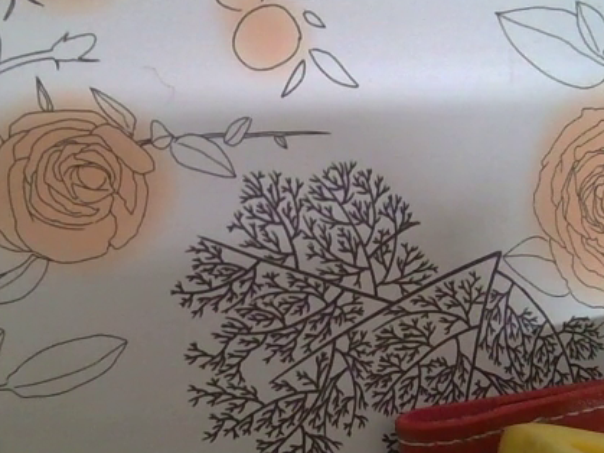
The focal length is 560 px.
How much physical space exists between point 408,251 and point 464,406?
30 mm

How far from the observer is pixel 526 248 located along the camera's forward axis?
11.3 cm

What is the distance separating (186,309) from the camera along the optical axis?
9.6 centimetres

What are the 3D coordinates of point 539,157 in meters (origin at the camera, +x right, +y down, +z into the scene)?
(0.046, -0.013, 0.114)

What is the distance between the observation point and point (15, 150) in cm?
8.9

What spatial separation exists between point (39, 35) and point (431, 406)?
9.6 cm

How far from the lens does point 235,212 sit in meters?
0.10

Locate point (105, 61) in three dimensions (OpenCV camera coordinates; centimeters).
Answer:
(-3.3, -2.8, 9.3)

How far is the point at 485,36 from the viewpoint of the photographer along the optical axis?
0.11 metres

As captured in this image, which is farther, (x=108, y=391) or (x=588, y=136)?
(x=588, y=136)

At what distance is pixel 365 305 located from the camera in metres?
0.10

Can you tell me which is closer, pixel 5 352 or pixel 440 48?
pixel 5 352

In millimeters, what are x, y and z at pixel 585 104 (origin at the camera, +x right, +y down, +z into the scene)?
(56, -24, 117)

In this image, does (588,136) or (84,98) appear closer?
(84,98)

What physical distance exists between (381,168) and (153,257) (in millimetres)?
44

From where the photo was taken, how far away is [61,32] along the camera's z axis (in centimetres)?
9.2

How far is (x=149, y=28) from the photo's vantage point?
0.10 meters

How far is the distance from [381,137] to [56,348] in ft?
0.22

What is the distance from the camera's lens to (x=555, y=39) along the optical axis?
115mm

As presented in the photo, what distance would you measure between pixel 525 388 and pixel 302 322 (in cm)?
4.7

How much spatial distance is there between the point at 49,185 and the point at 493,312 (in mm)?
85
